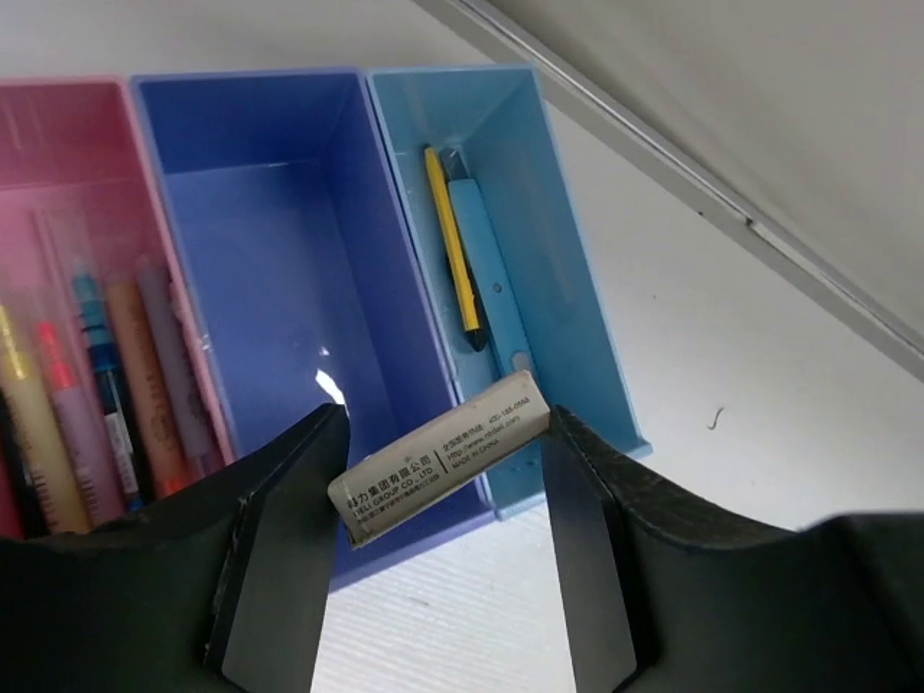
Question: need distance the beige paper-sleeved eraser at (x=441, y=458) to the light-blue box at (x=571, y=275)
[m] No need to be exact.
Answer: 0.13 metres

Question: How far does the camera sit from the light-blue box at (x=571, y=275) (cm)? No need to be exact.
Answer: 24 centimetres

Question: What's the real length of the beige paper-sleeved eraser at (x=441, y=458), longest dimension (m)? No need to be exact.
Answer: 0.05 metres

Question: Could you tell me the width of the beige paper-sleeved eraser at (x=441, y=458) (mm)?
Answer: 16 millimetres

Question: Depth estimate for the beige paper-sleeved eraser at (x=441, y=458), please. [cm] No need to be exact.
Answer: 13 centimetres

